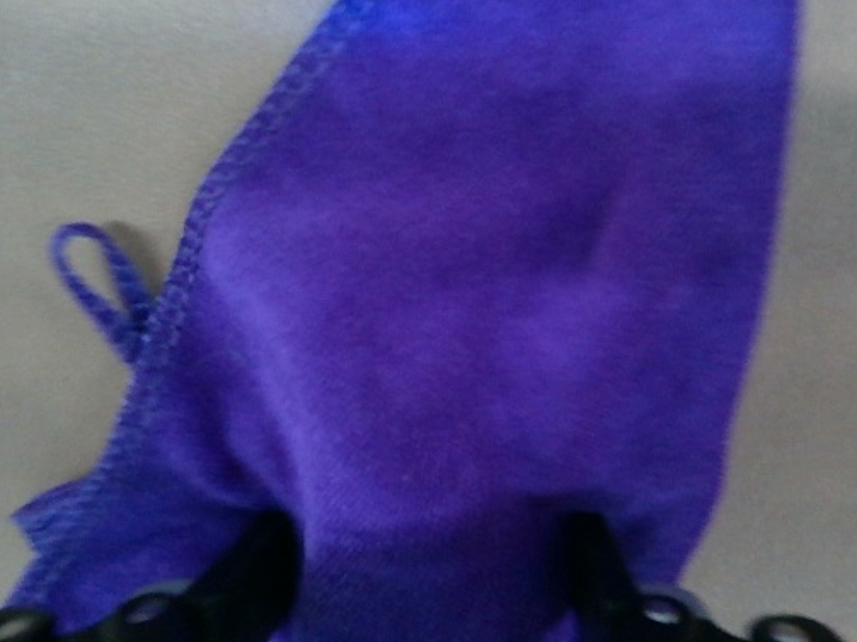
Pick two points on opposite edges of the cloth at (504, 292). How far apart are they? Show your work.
Actual size: about 10.9 cm
Edges: (185, 228), (751, 343)
Apparent size = sqrt((751 - 185)^2 + (343 - 228)^2) = 578 px
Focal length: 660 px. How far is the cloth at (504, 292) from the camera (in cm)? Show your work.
Distance from the camera = focal length * actual size / apparent size = 660 * 10.9 / 578 = 12.4 cm
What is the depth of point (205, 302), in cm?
11.8
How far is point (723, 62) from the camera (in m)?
0.111
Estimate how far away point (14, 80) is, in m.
0.116
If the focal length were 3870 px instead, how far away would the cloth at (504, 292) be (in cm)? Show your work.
Distance from the camera = focal length * actual size / apparent size = 3870 * 10.9 / 578 = 73.0 cm
